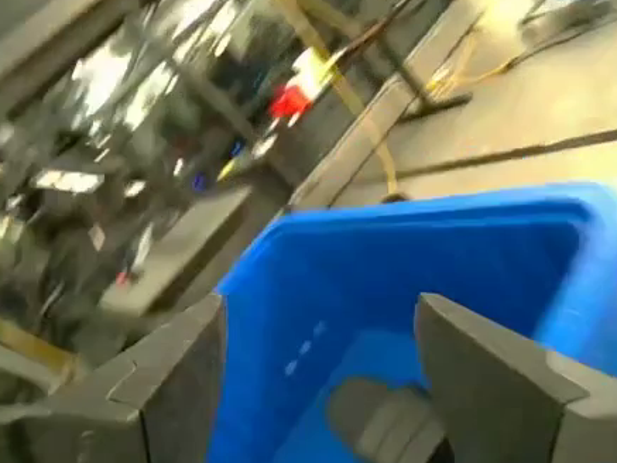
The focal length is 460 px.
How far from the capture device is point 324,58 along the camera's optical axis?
9.171 feet

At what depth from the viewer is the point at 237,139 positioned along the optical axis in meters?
3.83

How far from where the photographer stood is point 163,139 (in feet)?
11.68

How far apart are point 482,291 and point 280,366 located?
0.29 metres

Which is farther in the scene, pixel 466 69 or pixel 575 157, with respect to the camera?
pixel 466 69

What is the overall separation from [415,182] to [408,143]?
628mm

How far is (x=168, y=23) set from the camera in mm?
3535

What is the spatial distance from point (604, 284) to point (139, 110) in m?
3.69

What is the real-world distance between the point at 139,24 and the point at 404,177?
91.20 inches

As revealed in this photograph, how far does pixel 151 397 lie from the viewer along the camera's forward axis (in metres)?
0.06

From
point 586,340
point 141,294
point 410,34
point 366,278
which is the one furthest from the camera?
point 410,34

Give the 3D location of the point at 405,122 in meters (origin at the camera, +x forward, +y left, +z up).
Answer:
(3.663, -0.762, 0.862)

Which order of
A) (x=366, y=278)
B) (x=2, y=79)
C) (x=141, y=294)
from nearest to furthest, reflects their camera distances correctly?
(x=366, y=278)
(x=141, y=294)
(x=2, y=79)

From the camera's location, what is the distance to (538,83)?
2636 millimetres

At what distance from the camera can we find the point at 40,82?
3089mm

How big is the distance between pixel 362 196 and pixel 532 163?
1.25 metres

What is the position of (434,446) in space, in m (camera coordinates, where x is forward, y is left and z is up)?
(0.411, -0.111, -0.191)

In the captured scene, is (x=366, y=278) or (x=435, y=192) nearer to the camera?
(x=366, y=278)

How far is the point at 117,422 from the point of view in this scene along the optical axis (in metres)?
0.05

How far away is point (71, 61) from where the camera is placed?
3.19m

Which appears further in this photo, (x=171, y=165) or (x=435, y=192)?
(x=171, y=165)

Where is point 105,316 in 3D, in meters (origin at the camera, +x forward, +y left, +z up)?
(0.812, 0.371, -0.156)

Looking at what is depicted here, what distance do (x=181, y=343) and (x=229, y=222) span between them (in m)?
1.09
